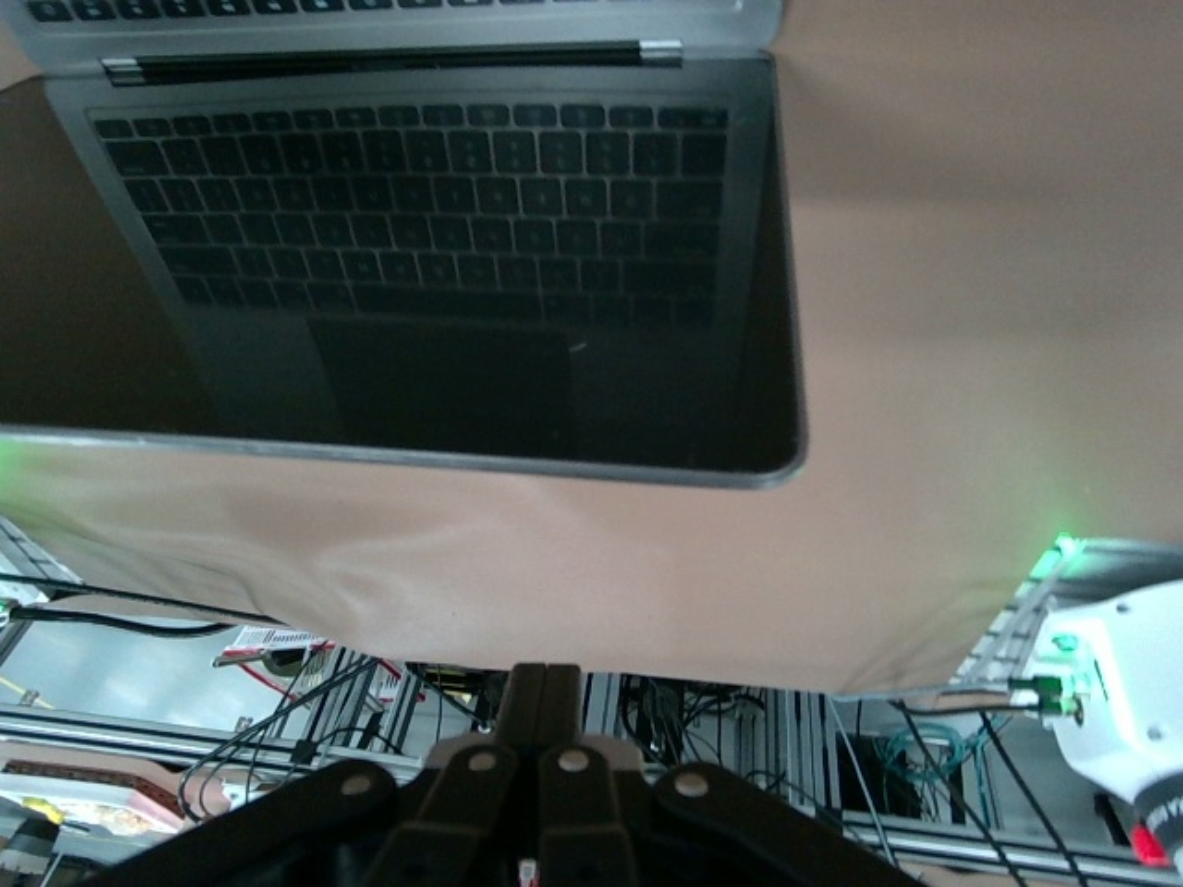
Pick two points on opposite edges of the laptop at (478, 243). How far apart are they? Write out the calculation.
Real size ≈ 17.6 cm
Opposite edges: (128, 243), (786, 243)
Size in pixels = 786 − 128 = 658 px
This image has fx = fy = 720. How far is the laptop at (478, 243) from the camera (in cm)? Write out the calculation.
Distance from the camera = focal length × real size / size in pixels = 720 × 17.6 / 658 = 19.3 cm
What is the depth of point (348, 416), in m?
0.14
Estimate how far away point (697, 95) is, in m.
0.23
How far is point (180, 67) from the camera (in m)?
0.28
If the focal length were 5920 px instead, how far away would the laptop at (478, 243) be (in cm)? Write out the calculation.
Distance from the camera = focal length × real size / size in pixels = 5920 × 17.6 / 658 = 158.3 cm
